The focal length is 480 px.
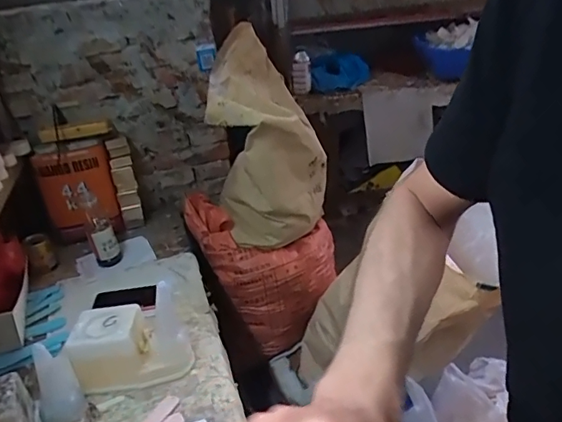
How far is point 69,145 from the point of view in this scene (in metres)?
1.25

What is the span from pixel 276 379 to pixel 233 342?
0.19m

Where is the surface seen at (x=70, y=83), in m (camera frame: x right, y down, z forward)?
(-0.555, -0.337, 1.265)

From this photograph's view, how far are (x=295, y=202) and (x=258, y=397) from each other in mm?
597

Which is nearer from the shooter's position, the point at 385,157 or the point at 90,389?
the point at 90,389

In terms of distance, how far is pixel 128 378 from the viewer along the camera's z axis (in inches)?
33.55

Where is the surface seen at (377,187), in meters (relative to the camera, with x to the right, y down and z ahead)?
(0.529, -0.128, 2.628)

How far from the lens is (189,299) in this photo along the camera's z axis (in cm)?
107.3

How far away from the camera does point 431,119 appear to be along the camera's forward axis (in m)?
2.40

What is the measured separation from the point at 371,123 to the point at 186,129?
4.049ft

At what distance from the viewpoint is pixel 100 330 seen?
83.6 cm

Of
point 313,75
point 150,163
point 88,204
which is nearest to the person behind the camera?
point 88,204

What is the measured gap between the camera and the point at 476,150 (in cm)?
34.8

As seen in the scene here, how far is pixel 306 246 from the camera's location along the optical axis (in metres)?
1.45

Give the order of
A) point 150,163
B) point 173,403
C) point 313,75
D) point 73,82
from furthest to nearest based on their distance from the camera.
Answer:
1. point 313,75
2. point 150,163
3. point 73,82
4. point 173,403

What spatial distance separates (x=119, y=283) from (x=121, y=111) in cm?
50.7

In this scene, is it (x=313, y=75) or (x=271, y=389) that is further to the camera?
(x=313, y=75)

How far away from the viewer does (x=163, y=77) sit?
1335mm

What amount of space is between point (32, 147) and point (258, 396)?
93.3 cm

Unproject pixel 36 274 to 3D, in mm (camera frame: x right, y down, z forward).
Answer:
(-610, 160, 1195)

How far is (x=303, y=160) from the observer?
130.1 cm

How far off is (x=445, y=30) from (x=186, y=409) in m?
2.42

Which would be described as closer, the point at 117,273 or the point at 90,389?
the point at 90,389
